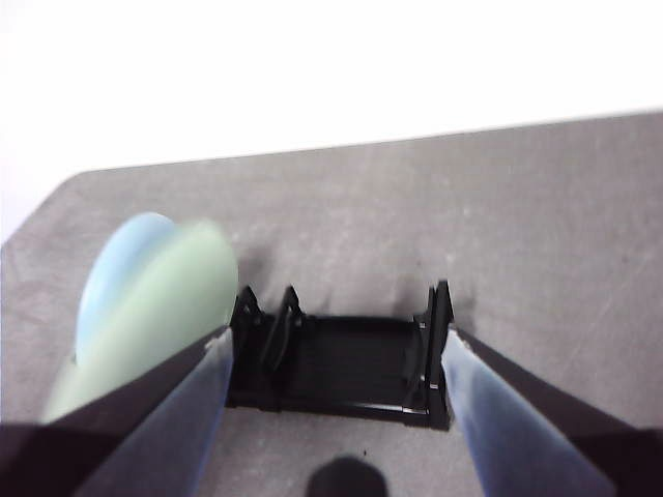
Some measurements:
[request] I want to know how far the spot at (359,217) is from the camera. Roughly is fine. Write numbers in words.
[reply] Sixty-eight centimetres
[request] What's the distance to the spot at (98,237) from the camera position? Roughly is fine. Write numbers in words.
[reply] Eighty-two centimetres
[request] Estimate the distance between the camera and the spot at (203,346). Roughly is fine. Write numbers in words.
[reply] Eleven centimetres
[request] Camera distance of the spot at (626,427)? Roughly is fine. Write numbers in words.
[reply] Eight centimetres
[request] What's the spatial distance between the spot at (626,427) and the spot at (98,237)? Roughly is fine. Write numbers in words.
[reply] Eighty-seven centimetres
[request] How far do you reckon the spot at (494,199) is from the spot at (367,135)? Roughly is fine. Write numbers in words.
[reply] Twenty-seven centimetres
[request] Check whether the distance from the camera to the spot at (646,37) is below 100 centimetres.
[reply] Yes
